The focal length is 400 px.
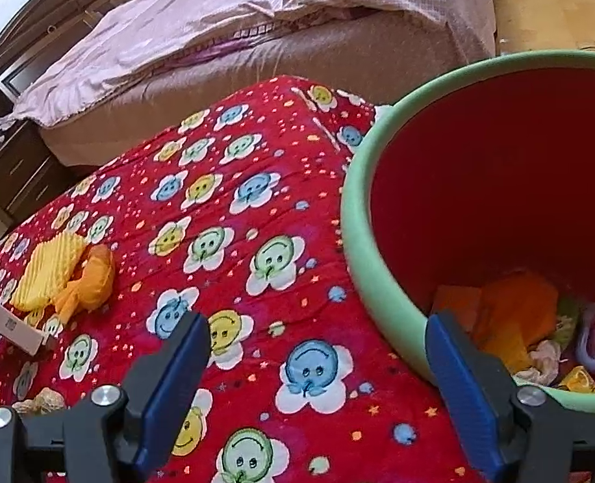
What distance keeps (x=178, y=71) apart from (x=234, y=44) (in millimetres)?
213

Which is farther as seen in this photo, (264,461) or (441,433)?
(264,461)

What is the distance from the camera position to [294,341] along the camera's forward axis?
18.7cm

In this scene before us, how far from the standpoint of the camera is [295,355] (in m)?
0.18

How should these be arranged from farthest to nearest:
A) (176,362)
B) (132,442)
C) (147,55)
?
1. (147,55)
2. (176,362)
3. (132,442)

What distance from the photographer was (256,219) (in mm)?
253

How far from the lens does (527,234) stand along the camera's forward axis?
31.7 cm

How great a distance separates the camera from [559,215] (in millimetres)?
291

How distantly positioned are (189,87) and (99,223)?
2.518 ft

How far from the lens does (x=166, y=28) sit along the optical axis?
52.87 inches

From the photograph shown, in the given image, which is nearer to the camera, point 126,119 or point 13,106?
point 126,119

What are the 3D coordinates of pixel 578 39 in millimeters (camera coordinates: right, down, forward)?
(1108, -785, 1134)

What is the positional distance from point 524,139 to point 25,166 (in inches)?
79.13

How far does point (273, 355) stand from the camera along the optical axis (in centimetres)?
18.7

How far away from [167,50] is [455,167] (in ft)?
3.44

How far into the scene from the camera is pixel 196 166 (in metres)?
0.34

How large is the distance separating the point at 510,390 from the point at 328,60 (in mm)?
820

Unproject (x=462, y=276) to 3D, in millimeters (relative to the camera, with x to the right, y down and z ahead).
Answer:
(152, 34, 346)

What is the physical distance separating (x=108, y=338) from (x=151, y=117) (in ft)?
3.54

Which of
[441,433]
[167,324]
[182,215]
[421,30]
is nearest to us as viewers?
[441,433]

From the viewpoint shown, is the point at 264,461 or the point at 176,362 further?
the point at 264,461

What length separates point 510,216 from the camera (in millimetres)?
307

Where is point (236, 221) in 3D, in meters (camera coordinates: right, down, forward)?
(-0.041, -0.013, 0.263)
